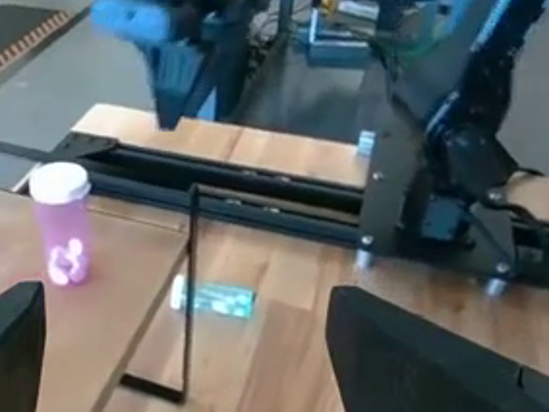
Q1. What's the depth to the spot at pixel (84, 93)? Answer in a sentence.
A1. I'd estimate 2589mm.

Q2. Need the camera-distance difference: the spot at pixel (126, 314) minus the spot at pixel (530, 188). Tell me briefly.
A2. Something like -408mm.

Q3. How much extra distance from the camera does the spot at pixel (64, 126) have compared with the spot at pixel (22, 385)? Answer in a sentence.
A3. The gap is 2270mm.

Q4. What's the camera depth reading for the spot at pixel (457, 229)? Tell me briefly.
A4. 567mm from the camera.

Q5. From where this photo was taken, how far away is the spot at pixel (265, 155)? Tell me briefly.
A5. Somewhere near 714mm.

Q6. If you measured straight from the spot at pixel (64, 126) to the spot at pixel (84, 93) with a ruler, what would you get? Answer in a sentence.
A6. They're about 290mm apart.

